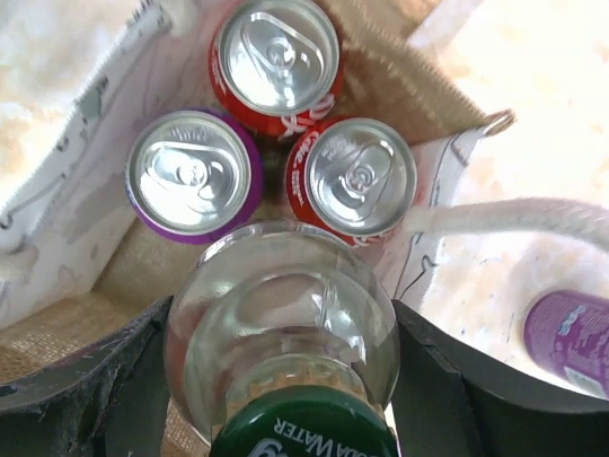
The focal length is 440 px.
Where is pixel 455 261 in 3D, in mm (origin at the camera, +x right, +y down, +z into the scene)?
(114, 25, 337)

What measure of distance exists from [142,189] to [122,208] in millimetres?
86

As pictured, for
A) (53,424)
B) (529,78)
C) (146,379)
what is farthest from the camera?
(529,78)

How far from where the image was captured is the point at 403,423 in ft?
0.360

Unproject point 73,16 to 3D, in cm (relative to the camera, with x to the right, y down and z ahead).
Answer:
(-15.5, -14.2, 29.4)

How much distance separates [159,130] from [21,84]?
0.166m

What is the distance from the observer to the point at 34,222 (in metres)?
0.172

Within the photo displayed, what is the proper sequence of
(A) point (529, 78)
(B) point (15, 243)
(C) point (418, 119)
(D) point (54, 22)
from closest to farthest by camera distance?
1. (B) point (15, 243)
2. (C) point (418, 119)
3. (D) point (54, 22)
4. (A) point (529, 78)

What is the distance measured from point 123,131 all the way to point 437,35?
0.239 metres

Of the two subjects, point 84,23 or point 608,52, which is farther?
point 608,52

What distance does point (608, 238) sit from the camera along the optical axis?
0.111 m

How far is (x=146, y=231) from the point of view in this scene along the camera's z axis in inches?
11.76

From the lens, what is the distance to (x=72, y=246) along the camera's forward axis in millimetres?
229

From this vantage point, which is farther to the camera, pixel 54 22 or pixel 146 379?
pixel 54 22

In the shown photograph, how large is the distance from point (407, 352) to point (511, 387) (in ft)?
0.115

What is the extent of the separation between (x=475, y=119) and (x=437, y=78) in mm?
23

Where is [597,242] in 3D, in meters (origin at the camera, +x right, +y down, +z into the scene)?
(0.075, 0.003, 0.113)

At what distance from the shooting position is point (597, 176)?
35.0cm

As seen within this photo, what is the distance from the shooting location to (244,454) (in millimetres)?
72

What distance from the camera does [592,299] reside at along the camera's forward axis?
30.5 centimetres

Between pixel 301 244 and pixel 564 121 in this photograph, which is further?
pixel 564 121

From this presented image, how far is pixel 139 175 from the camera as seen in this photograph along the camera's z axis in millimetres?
194

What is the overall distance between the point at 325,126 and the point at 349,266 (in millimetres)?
110
